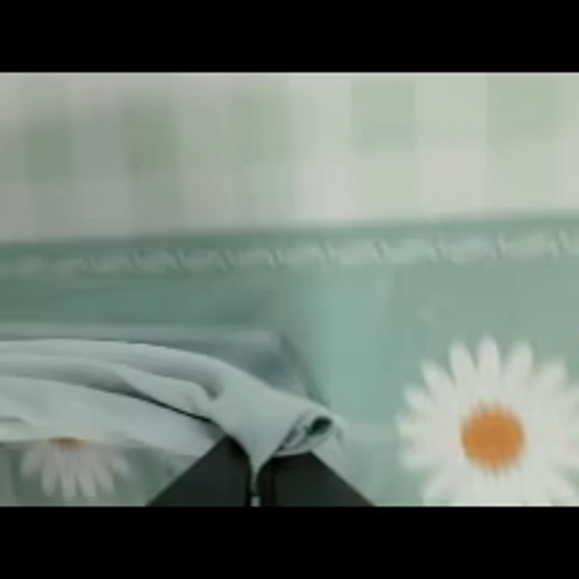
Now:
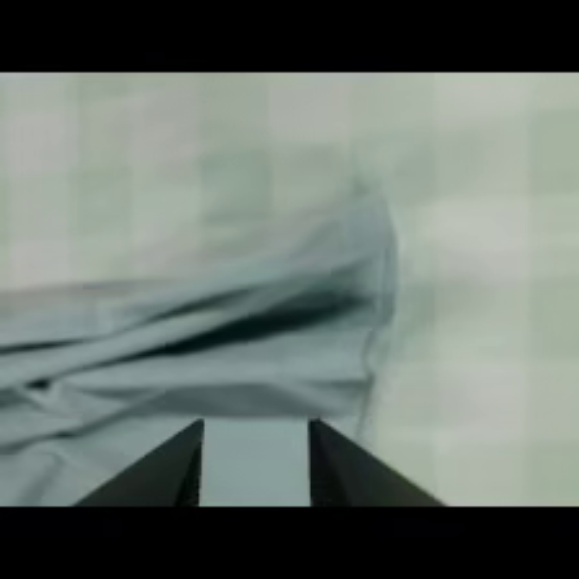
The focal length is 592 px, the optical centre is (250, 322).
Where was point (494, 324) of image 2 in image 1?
out of view
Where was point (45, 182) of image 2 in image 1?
out of view
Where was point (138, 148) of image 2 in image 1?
out of view
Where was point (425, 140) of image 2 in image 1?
out of view
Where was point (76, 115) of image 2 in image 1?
out of view
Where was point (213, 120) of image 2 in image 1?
out of view
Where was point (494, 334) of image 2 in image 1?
out of view
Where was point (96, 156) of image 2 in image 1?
out of view
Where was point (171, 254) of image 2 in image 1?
out of view
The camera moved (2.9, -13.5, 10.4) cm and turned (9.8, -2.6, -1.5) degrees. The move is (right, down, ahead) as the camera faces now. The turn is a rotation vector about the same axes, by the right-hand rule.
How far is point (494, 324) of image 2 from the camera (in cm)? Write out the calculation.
Match in image 1: out of view, so can't triangulate
Depth ≈ 27.1 cm
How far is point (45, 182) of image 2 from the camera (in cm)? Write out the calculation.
Match in image 1: out of view, so can't triangulate
Depth ≈ 33.9 cm
